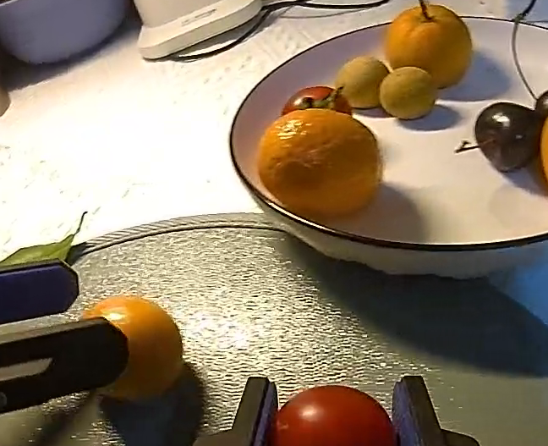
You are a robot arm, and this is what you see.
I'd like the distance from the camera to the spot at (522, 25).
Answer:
232 millimeters.
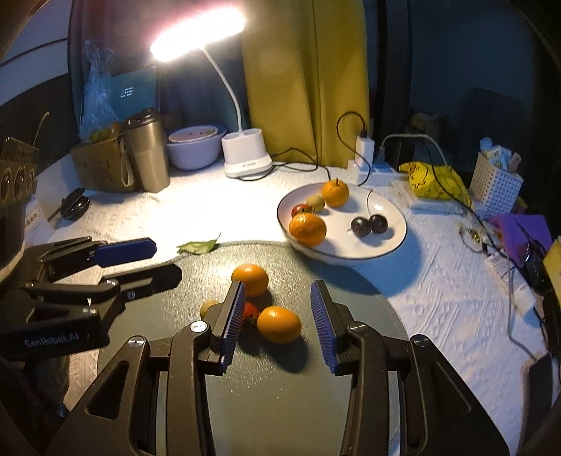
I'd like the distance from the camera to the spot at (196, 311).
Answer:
196 millimeters.
